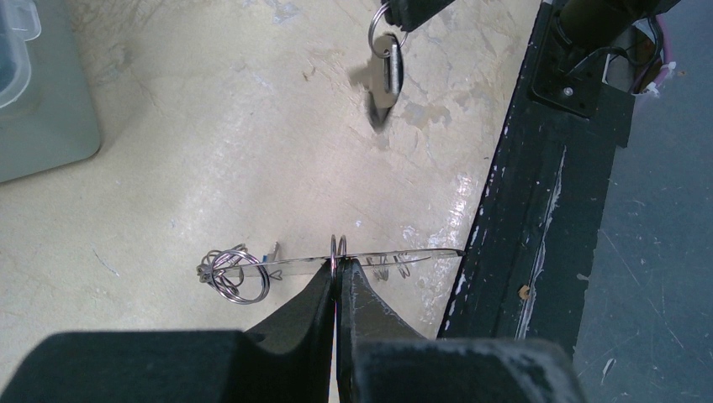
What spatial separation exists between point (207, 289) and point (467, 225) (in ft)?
0.74

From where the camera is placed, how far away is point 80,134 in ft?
0.88

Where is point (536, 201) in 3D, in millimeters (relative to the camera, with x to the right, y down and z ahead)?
(163, -3, 335)

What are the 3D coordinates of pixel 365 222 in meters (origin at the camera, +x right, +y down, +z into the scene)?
(0.003, 0.015, 0.315)

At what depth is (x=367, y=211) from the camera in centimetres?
31.7

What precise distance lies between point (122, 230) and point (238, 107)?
5.55 inches

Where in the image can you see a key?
(388, 70)

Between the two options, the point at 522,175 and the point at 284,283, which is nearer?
the point at 284,283

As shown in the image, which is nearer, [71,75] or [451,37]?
[71,75]

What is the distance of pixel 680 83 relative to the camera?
388 mm

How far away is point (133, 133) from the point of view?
31.0 cm

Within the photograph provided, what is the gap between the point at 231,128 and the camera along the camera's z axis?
0.32 meters

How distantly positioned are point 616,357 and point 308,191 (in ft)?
0.98

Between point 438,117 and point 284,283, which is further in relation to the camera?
point 438,117

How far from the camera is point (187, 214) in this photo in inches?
11.73

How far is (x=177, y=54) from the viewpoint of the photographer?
334 millimetres

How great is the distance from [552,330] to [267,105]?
0.32 meters

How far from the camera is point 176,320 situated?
276mm
